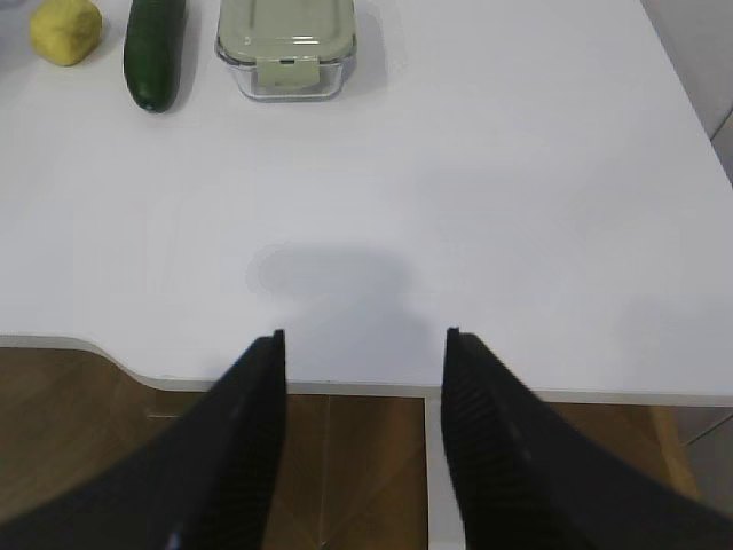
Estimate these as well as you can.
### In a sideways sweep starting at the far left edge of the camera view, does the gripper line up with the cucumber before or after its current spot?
Before.

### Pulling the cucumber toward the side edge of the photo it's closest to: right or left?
Left.

